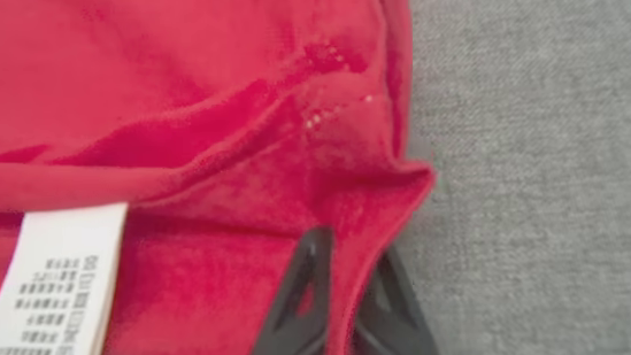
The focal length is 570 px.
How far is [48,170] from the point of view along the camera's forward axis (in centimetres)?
11.6

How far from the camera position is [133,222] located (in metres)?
0.11

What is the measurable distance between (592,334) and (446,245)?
0.090 ft

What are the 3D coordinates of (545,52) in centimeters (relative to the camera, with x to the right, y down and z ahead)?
(4.7, -2.6, 11.4)

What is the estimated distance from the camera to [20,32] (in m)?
0.16

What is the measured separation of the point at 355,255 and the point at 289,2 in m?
0.07

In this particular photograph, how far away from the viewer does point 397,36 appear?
12.0 cm

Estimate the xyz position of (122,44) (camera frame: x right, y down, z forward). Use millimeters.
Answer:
(-48, -33, 143)

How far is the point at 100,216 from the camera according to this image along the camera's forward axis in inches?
4.25

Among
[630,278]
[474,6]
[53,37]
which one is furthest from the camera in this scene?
[53,37]

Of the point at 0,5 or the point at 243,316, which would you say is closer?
the point at 243,316

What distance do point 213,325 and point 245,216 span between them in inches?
0.79

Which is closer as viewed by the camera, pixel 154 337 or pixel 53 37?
pixel 154 337

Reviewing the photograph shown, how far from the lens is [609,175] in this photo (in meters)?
0.10

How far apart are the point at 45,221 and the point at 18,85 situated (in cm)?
5.0

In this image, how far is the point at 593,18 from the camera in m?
0.12

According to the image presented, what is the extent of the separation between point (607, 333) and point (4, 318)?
0.344 feet

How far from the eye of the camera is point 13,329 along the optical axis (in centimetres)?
10.3

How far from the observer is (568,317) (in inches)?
3.53

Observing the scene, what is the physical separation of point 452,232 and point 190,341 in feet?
0.17

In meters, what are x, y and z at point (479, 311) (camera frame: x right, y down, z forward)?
(0.027, 0.023, 0.094)

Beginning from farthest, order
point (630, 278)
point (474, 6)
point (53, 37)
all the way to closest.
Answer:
1. point (53, 37)
2. point (474, 6)
3. point (630, 278)

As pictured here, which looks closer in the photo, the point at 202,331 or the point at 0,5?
the point at 202,331
